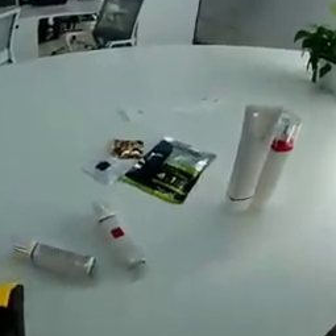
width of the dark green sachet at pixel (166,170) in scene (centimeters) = 11.4
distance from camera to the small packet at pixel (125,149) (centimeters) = 53.3
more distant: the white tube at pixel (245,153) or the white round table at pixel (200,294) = white tube
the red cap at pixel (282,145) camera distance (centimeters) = 38.8
